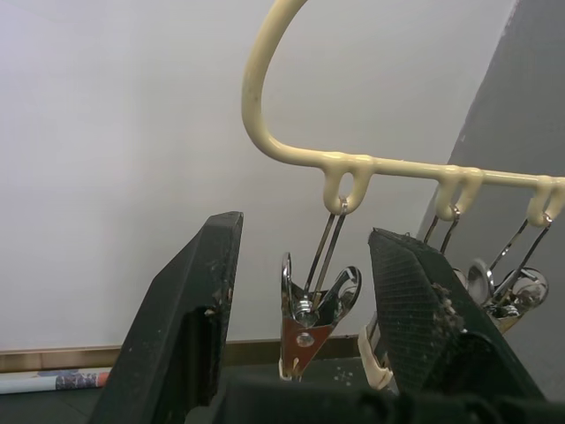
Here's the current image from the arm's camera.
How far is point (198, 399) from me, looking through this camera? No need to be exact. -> 3 inches.
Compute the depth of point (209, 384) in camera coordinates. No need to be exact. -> 3 inches.
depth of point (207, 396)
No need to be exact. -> 3 inches.
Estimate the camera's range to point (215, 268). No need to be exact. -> 3 inches.
